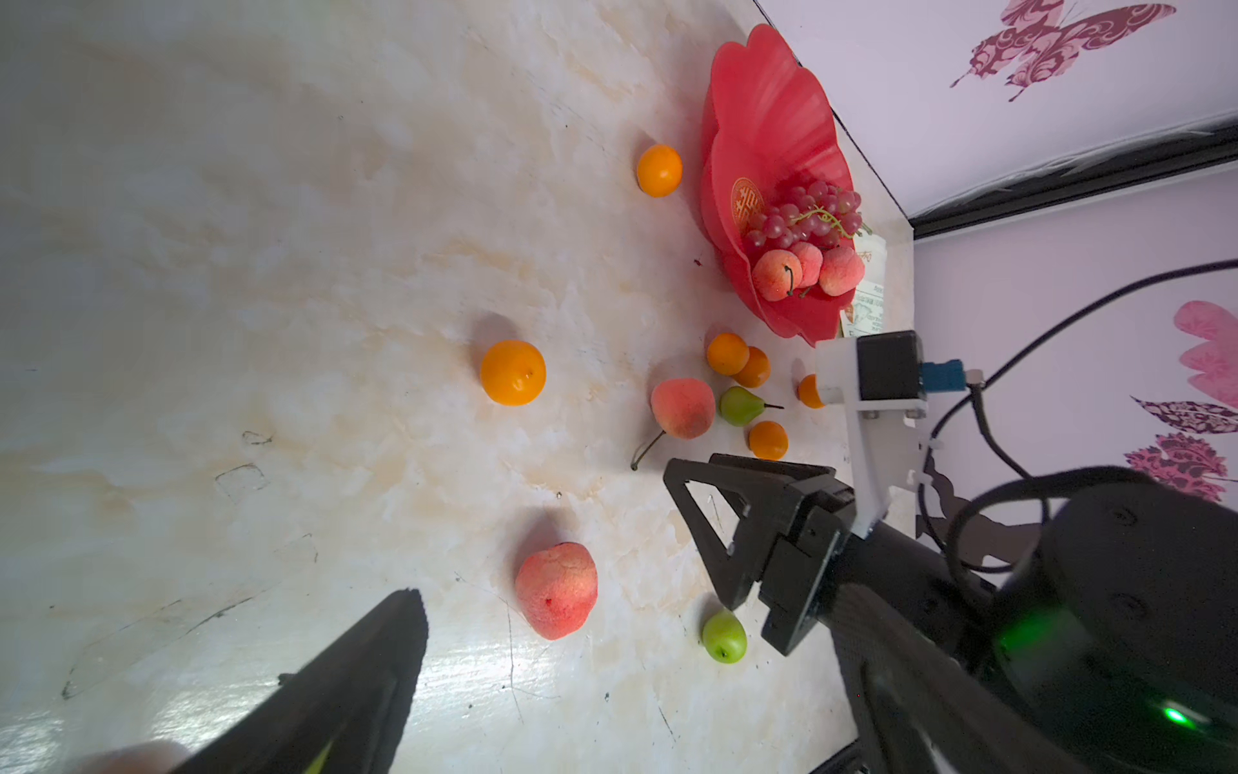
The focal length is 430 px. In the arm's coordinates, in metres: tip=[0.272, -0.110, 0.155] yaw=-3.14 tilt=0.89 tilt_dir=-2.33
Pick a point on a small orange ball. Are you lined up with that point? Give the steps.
Small orange ball: pixel (513, 366)
Spot straight below the gripper: (417, 519)
Gap right in the image ≈ 0.031 m
Gap up in the image ≈ 0.067 m
Image right, in the arm's axes = (cos(yaw), sin(yaw)) = (cos(-3.14), sin(-3.14)) = (-1.000, -0.002)
Image up, in the arm's axes = (-sin(yaw), cos(yaw)) = (0.002, -1.000)
Move = gap right × image right + gap up × image up = 0.031 × (-1.000, -0.002) + 0.067 × (0.002, -1.000) = (-0.031, -0.067) m
New position = tip + move = (0.272, -0.110) + (-0.031, -0.067) = (0.241, -0.177) m
Distance to move = √((-0.031)² + (-0.067)²) = 0.074 m
Lined up (within 0.02 m)? 0.074 ≥ 0.02, so no
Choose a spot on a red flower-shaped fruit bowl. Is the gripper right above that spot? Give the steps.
Red flower-shaped fruit bowl: pixel (767, 133)
Spot straight below the gripper: (417, 519)
Gap right in the image ≈ 0.294 m
Gap up in the image ≈ 0.306 m
Image right, in the arm's axes = (cos(yaw), sin(yaw)) = (cos(-3.14), sin(-3.14)) = (-1.000, -0.002)
Image up, in the arm's axes = (-sin(yaw), cos(yaw)) = (0.002, -1.000)
Move = gap right × image right + gap up × image up = 0.294 × (-1.000, -0.002) + 0.306 × (0.002, -1.000) = (-0.293, -0.307) m
New position = tip + move = (0.272, -0.110) + (-0.293, -0.307) = (-0.021, -0.417) m
Distance to move = √((-0.293)² + (-0.307)²) = 0.424 m
Lined up (within 0.02 m)? 0.424 ≥ 0.02, so no
